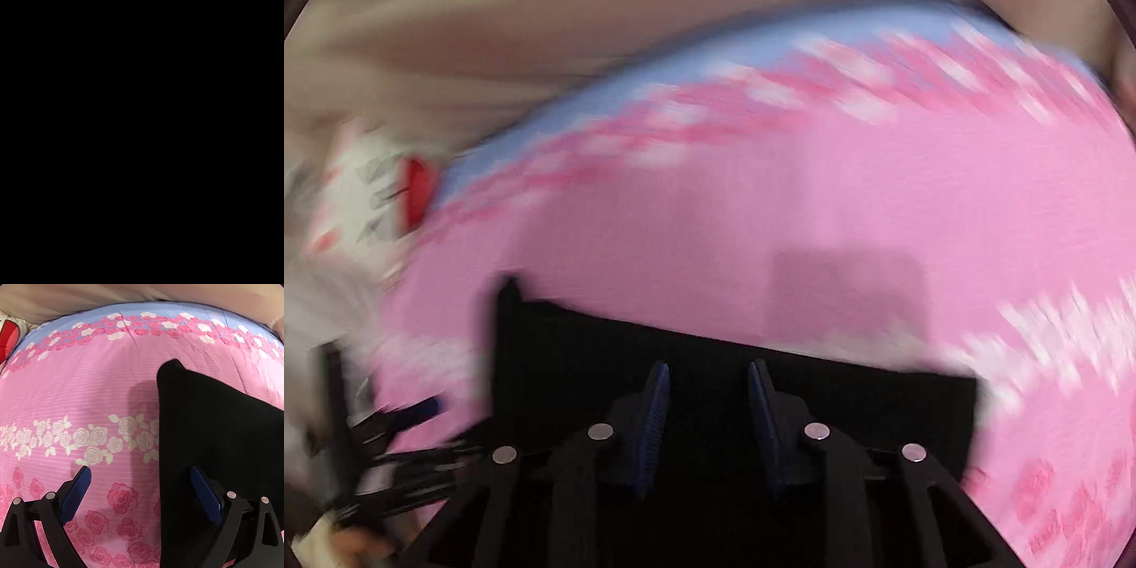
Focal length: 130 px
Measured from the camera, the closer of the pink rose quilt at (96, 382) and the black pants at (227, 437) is the black pants.
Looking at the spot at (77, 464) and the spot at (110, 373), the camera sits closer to the spot at (77, 464).
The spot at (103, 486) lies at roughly 0.148m from the camera.
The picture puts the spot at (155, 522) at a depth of 0.130m.
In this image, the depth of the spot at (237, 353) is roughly 0.210m.
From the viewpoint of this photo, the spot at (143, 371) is 0.198m away.
